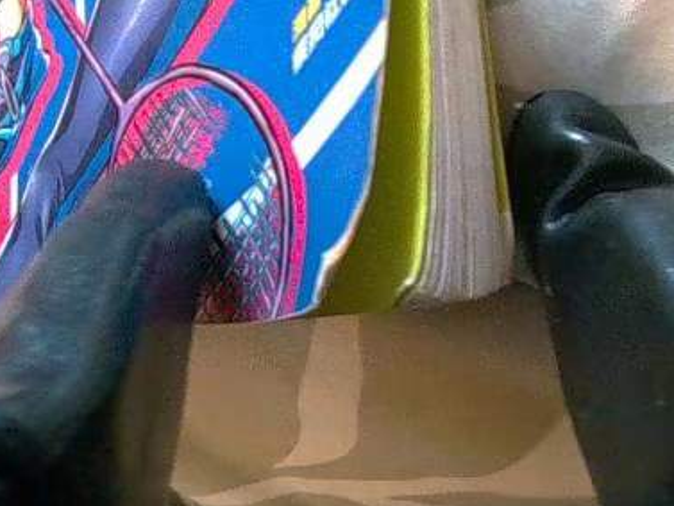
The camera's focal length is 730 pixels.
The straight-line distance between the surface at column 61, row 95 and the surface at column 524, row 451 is 11 cm.
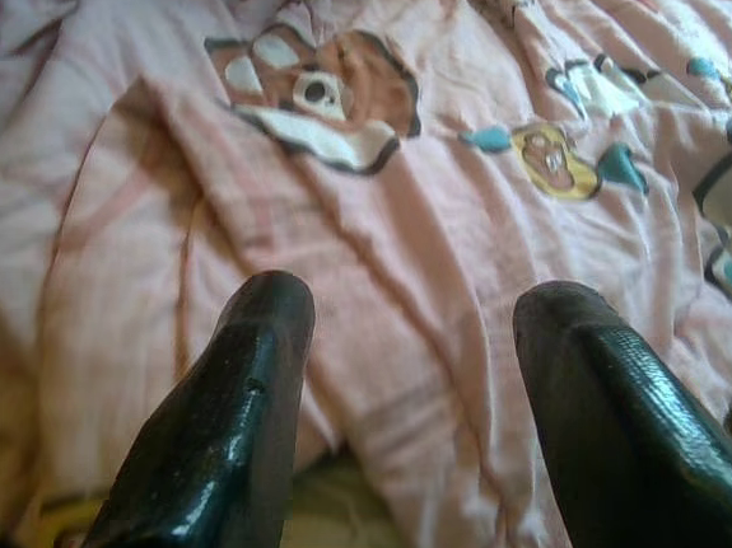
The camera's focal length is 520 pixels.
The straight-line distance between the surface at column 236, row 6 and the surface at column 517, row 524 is 53 cm.
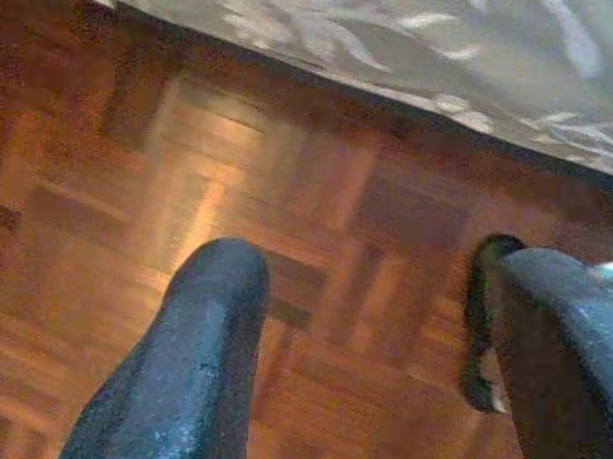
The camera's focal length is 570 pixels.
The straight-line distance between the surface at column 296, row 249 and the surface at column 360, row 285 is 9 cm.
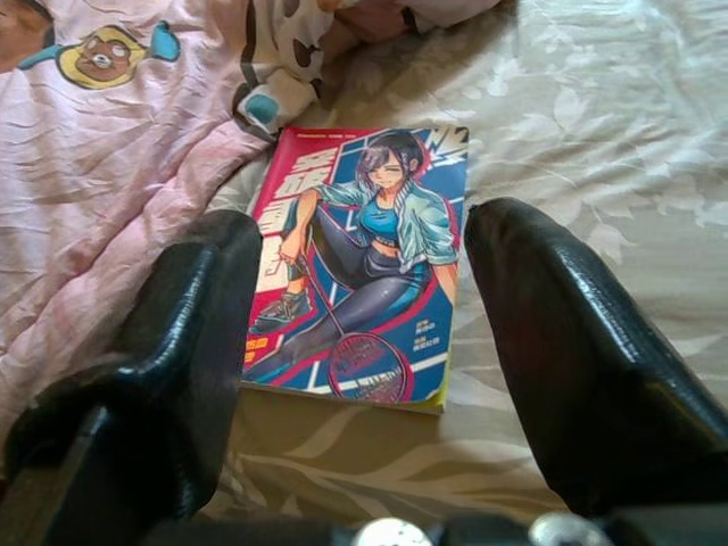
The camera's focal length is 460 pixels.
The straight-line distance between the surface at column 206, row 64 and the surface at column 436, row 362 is 31 cm.
